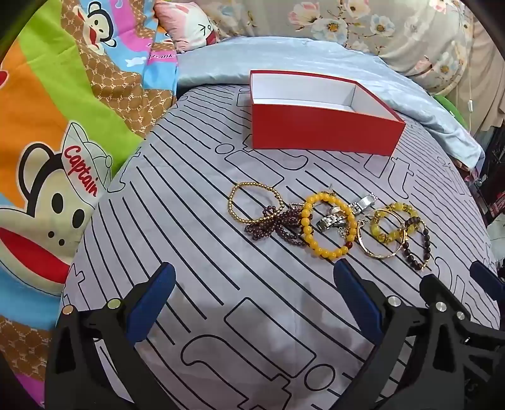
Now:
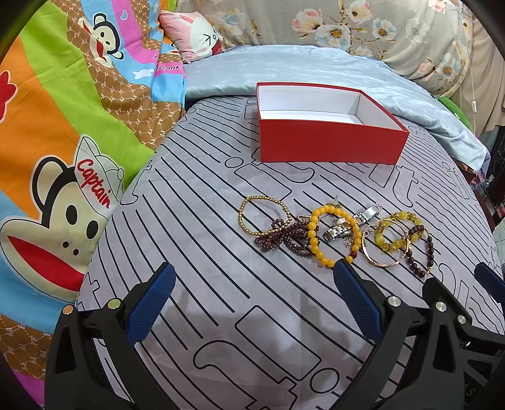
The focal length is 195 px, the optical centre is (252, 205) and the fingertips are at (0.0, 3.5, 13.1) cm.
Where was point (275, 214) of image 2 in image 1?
[267, 201]
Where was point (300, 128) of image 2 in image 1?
[294, 114]
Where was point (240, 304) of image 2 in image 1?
[230, 296]
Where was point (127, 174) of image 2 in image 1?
[115, 161]
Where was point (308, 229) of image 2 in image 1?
[301, 217]
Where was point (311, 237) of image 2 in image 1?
[305, 226]
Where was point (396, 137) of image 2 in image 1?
[392, 127]
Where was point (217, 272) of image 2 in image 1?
[205, 262]
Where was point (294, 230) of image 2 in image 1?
[286, 218]
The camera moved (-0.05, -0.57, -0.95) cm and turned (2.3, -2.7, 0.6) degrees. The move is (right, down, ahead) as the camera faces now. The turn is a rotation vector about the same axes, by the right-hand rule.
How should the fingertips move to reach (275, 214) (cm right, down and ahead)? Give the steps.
Match in image 1: (267, 201)
Lens distortion: small
Without the rotation = (267, 201) rotated by (-2.3, 2.7, -0.6) degrees = (276, 209)
Disparity in y = 209 - 214 = -5 px, too small to triangulate
Depth by eye ≈ 21.1 cm
Right of the camera = (x - centre x) · depth / focal length = (275 - 252) · 21.1 / 195 = 2.5 cm
Down from the camera = (y - centre y) · depth / focal length = (214 - 205) · 21.1 / 195 = 1.0 cm
Offset = (right, down, depth) - fingertips = (2.5, 1.0, 21.1) - (0.0, 3.5, 13.1) = (2.5, -2.5, 8.0) cm
Between the fingers? no
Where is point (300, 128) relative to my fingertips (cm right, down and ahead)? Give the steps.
Match in image 1: (294, 114)
Lens distortion: small
Without the rotation = (294, 114) rotated by (-2.3, 2.7, -0.6) degrees = (302, 122)
Disparity in y = 122 - 128 = -6 px, too small to triangulate
Depth by eye ≈ 21.8 cm
Right of the camera ≈ 5.8 cm
Down from the camera ≈ -9.3 cm
Offset = (right, down, depth) - fingertips = (5.8, -9.3, 21.8) - (0.0, 3.5, 13.1) = (5.8, -12.8, 8.7) cm
Between the fingers? no
